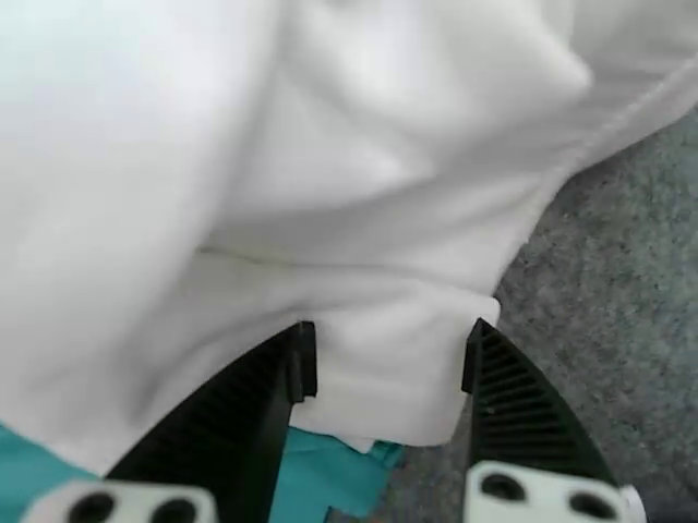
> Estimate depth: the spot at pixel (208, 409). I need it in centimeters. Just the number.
11.9
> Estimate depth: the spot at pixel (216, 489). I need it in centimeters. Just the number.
9.8
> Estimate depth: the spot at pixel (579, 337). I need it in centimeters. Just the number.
16.4
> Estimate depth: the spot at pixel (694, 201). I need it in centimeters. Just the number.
16.2
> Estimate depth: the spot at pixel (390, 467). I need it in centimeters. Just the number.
16.5
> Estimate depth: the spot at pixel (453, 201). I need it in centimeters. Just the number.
15.2
